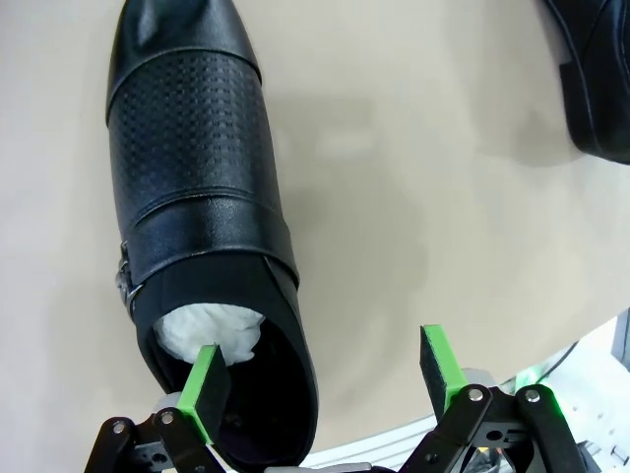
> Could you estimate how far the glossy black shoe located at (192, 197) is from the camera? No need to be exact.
~127 millimetres.
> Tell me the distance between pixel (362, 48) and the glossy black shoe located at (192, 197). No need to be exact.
~136 millimetres.
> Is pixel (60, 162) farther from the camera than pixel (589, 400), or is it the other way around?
Pixel (589, 400).
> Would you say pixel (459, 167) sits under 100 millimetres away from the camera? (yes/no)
No.
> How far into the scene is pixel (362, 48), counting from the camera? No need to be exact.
~188 millimetres.
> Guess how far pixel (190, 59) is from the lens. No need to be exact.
~138 millimetres.
